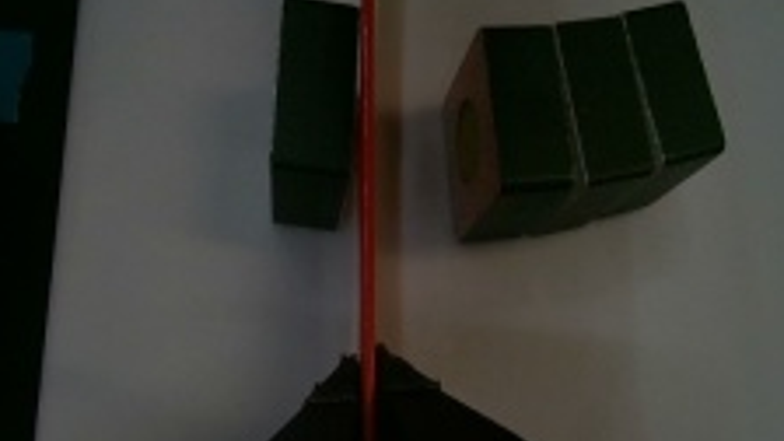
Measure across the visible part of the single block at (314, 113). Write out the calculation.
Physical size ≈ 1.7 cm
Endpoints: (277, 111), (354, 116)
Size in pixels = √((354 - 277)² + (116 - 111)²) = 77 px
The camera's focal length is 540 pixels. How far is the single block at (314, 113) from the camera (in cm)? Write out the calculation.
Depth = focal length · physical size / size in pixels = 540 · 1.7 / 77 = 11.9 cm
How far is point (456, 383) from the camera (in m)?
0.149
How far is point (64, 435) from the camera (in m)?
0.138
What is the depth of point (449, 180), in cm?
15.8
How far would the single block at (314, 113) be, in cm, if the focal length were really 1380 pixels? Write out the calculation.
Depth = focal length · physical size / size in pixels = 1380 · 1.7 / 77 = 30.5 cm
